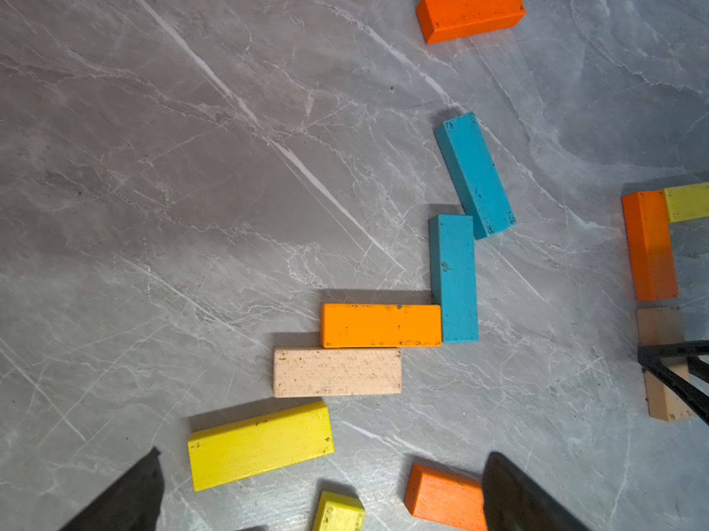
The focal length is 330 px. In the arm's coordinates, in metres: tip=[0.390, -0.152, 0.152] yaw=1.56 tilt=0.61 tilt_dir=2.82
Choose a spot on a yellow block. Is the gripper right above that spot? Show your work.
Yellow block: at (702, 200)
Where the gripper would land: (287, 391)
Error right in the picture ≈ 0.368 m
Error up in the picture ≈ 0.142 m
Picture right, in the arm's axes = (cos(yaw), sin(yaw)) = (cos(1.56), sin(1.56)) = (0.011, 1.000)
Picture up, in the arm's axes = (-sin(yaw), cos(yaw)) = (-1.000, 0.011)
Move = error right × picture right + error up × picture up = 0.368 × (0.011, 1.000) + 0.142 × (-1.000, 0.011) = (-0.138, 0.370) m
New position = tip + move = (0.390, -0.152) + (-0.138, 0.370) = (0.252, 0.218) m
Length of the move = √((-0.138)² + 0.370²) = 0.395 m
Lined up (within 0.02 m)? 0.395 ≥ 0.02, so no
